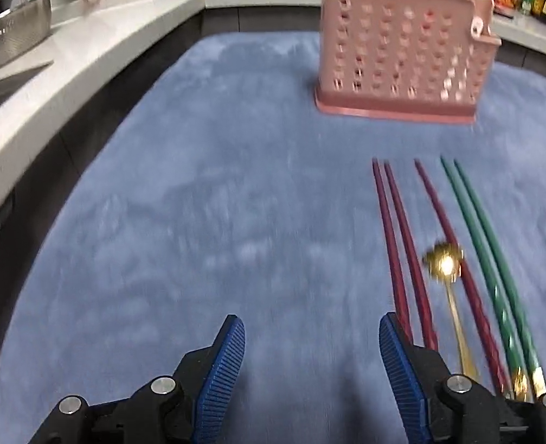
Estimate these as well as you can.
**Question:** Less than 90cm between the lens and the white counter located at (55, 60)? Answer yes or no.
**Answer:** Yes.

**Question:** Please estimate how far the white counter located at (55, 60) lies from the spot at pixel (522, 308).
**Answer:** Around 63.3cm.

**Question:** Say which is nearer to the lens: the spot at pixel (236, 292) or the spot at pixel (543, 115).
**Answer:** The spot at pixel (236, 292).

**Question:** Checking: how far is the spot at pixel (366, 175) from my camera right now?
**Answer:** Around 26.6cm.

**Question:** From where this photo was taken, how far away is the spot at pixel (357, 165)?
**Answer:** Around 27.4cm.

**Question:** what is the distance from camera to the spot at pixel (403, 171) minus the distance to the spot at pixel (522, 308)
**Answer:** Around 9.2cm.

